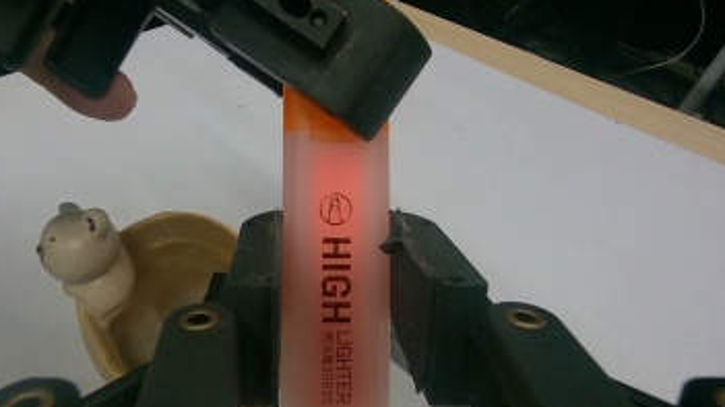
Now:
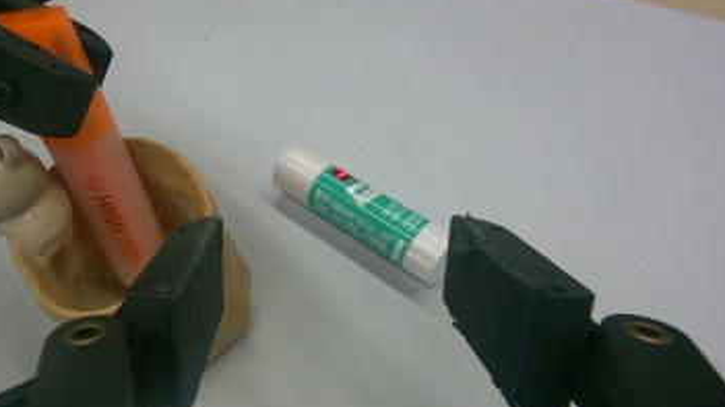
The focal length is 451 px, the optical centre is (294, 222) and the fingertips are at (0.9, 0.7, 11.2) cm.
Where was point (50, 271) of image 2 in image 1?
[108, 335]
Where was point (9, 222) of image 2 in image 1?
[81, 285]
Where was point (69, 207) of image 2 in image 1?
[133, 278]
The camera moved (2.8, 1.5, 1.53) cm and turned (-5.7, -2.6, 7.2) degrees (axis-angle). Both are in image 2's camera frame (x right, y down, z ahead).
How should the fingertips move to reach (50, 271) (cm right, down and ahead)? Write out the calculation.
Match in image 1: (108, 335)
Lens distortion: small
Corrected for the turn = (108, 335) rotated by (5.7, 2.6, -7.2) degrees = (147, 307)
Shift in x = 147 - 50 = 97 px
Pixels from centre = 147 - 294 = -147 px
Depth = (focal length · move right - pixels from centre · move ahead) / shift = (451 · 2.8 - (-147) · 1.53) / 97 = (1262.8 - (-224.91)) / 97 = 1487.71 / 97 = 15.3 cm
Right of the camera = (x - centre x) · depth / focal length = (50 - 294) · 15.3 / 451 = -8.3 cm
Down from the camera = (y - centre y) · depth / focal length = (271 - 222) · 15.3 / 451 = 1.7 cm
From the fingertips = (right, down, depth) - fingertips = (-8.3, 1.7, 15.3) - (0.9, 0.7, 11.2) = (-9.2, 1.0, 4.1) cm
Between the fingers? no
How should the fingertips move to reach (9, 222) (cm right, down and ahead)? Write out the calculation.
Match in image 1: (81, 285)
Lens distortion: small
Corrected for the turn = (81, 285) rotated by (5.7, 2.6, -7.2) degrees = (114, 263)
Shift in x = 114 - 9 = 105 px
Pixels from centre = 114 - 294 = -180 px
Depth = (focal length · move right - pixels from centre · move ahead) / shift = (451 · 2.8 - (-180) · 1.53) / 105 = (1262.8 - (-275.4)) / 105 = 1538.2 / 105 = 14.6 cm
Right of the camera = (x - centre x) · depth / focal length = (9 - 294) · 14.6 / 451 = -9.2 cm
Down from the camera = (y - centre y) · depth / focal length = (222 - 222) · 14.6 / 451 = 0.0 cm
From the fingertips = (right, down, depth) - fingertips = (-9.2, 0.0, 14.6) - (0.9, 0.7, 11.2) = (-10.1, -0.7, 3.4) cm
Between the fingers? no
